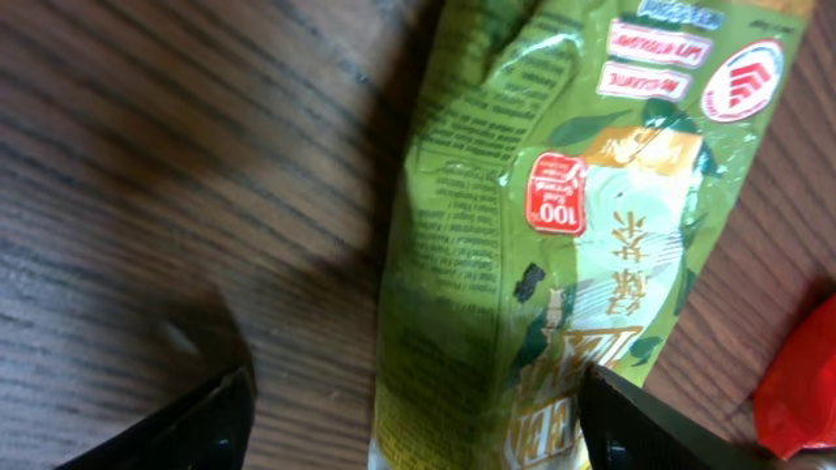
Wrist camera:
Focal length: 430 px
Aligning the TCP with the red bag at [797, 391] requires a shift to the right.
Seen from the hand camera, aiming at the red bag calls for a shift down.
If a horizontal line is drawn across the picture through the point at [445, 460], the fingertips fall above it.
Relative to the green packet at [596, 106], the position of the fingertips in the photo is lower.
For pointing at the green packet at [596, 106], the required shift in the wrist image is up.
